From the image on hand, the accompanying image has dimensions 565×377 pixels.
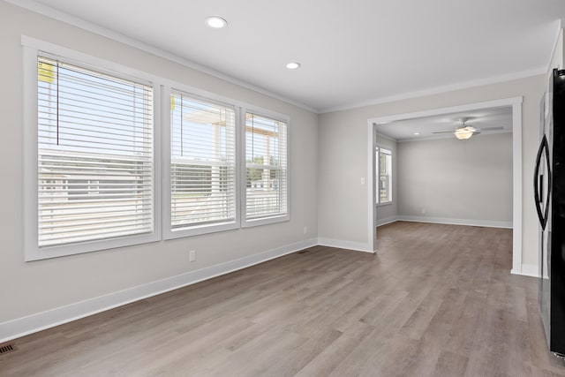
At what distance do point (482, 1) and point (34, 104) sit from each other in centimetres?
360

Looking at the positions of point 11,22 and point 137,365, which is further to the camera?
point 11,22

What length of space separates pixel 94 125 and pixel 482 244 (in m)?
6.52

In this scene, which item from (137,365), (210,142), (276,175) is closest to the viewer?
(137,365)

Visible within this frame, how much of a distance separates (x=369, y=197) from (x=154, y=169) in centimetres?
349

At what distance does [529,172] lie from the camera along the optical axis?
12.4 ft

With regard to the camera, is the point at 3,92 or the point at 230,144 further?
the point at 230,144

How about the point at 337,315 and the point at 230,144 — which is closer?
the point at 337,315

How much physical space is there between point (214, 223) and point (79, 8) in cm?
248

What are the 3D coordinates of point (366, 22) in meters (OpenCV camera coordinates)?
(0.75, -1.47, 2.68)

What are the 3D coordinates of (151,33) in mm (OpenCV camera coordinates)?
(-1236, -1465, 2850)

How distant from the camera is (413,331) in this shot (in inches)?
93.7

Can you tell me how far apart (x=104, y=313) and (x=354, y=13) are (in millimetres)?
3377

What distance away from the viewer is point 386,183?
9.11 meters

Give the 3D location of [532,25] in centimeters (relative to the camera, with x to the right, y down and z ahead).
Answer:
(226, -147, 273)

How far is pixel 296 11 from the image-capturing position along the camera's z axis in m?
2.53

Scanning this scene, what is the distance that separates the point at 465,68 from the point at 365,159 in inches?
77.2

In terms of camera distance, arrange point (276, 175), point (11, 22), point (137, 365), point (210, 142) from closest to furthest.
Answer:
point (137, 365), point (11, 22), point (210, 142), point (276, 175)

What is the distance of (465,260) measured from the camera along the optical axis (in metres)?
4.56

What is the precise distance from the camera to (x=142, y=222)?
3078mm

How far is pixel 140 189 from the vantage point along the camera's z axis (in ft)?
9.99

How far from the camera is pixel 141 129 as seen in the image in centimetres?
307

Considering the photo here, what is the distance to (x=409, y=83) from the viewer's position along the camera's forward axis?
428 centimetres
